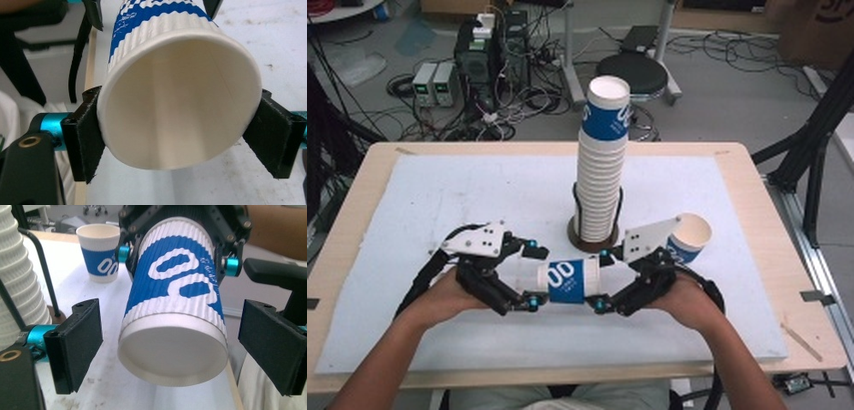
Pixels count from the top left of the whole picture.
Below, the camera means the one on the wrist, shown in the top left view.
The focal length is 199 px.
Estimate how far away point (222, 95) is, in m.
0.097
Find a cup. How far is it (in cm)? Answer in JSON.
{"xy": [175, 104], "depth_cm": 11.7}
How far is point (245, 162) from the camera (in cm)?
20.2
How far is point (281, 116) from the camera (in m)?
0.073
